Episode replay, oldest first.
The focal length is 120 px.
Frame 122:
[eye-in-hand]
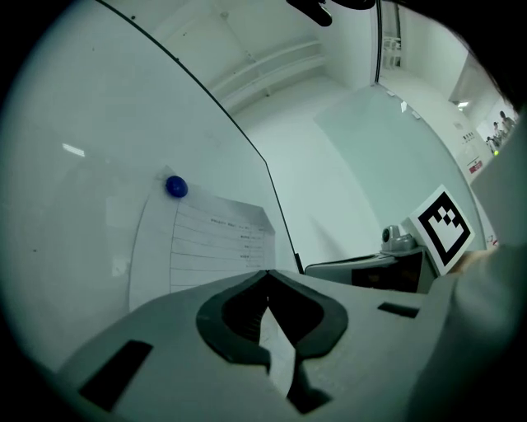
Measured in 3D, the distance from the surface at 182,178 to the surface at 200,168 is 5.1 centimetres.
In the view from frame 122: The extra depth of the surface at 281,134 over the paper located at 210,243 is 117.3 centimetres.
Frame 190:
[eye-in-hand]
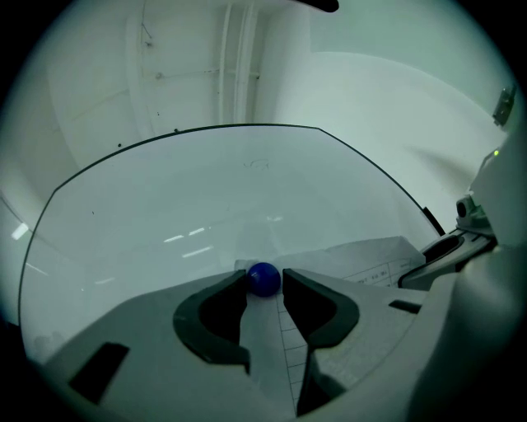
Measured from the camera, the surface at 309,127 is 49.8 centimetres away.
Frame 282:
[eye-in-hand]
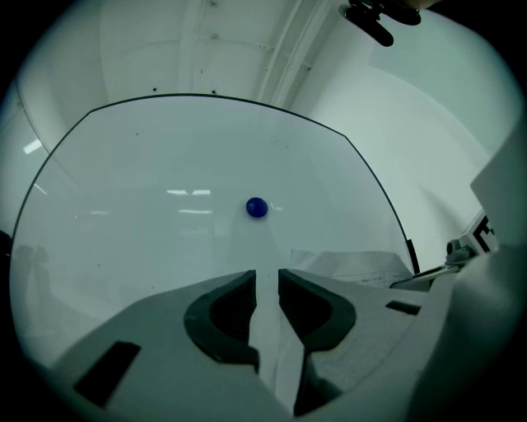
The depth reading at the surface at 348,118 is 92.3 centimetres.
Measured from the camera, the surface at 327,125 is 120.6 centimetres away.
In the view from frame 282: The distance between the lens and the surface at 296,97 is 170.4 centimetres.
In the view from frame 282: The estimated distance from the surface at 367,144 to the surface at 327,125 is 62.4 centimetres.
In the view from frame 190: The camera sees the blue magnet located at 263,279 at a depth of 9.9 centimetres.
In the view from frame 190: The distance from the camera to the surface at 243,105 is 150.7 centimetres.
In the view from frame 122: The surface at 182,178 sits 15.3 centimetres from the camera.
